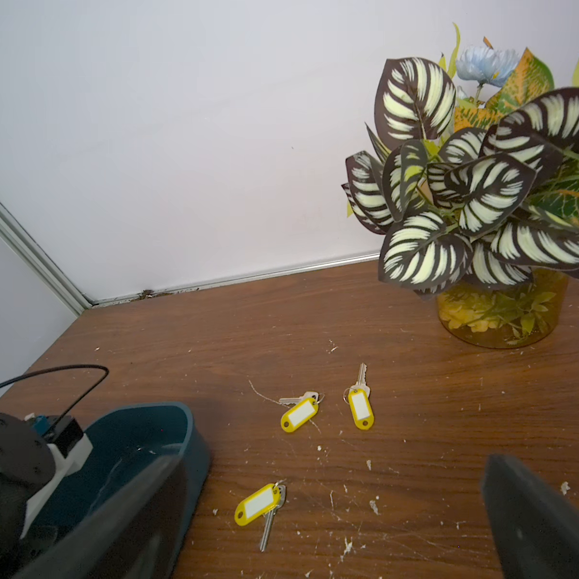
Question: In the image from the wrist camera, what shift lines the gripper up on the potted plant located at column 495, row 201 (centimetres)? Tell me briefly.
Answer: Correction is 10 centimetres to the right and 5 centimetres up.

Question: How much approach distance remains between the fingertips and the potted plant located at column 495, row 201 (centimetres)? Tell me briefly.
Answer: That'd be 14 centimetres.

